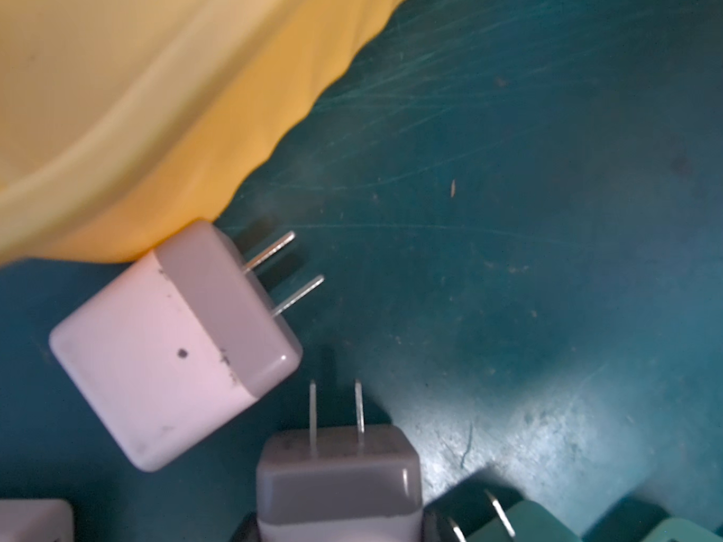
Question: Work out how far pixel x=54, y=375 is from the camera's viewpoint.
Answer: 9.4 cm

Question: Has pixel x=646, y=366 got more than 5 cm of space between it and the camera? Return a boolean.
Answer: true

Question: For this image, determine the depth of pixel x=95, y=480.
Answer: 9.3 cm

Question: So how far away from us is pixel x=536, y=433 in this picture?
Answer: 11.1 cm

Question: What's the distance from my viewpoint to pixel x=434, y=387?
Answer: 10.8 cm

